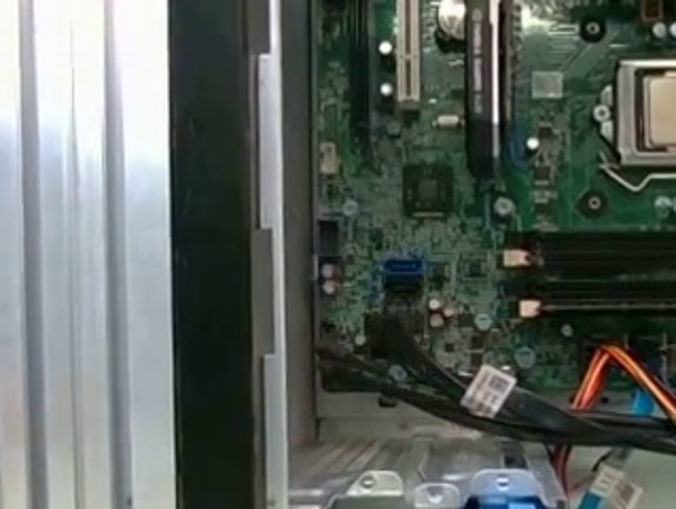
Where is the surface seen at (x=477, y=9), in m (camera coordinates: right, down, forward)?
(0.049, -0.084, 0.297)

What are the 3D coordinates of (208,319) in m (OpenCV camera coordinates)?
(-0.031, 0.016, 0.212)

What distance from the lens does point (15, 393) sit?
0.408m

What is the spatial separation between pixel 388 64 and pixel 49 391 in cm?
21.4

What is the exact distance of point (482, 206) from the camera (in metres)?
0.359

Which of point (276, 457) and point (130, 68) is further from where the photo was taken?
point (130, 68)

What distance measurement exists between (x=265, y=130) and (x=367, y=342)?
0.501 ft

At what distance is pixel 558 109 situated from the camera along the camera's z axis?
0.358 meters

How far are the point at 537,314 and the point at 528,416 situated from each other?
6.4cm

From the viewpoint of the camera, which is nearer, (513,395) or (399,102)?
(513,395)

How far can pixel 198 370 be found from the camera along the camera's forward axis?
8.32 inches

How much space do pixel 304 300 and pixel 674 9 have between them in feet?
0.654

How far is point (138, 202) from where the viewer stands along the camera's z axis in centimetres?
40.6

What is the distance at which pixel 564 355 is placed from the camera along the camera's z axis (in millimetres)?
344

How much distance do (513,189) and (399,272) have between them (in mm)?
60

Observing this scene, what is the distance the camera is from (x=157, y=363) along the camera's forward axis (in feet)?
1.308

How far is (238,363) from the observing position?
21.0 centimetres

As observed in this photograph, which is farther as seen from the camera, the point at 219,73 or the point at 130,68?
the point at 130,68

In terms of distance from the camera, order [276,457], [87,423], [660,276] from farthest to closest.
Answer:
[87,423], [660,276], [276,457]

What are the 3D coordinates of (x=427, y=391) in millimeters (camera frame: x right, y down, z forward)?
(32, 50, 302)

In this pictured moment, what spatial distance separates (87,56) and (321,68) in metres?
0.113

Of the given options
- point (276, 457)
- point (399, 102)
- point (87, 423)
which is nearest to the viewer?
point (276, 457)

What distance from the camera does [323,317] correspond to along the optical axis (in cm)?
36.2
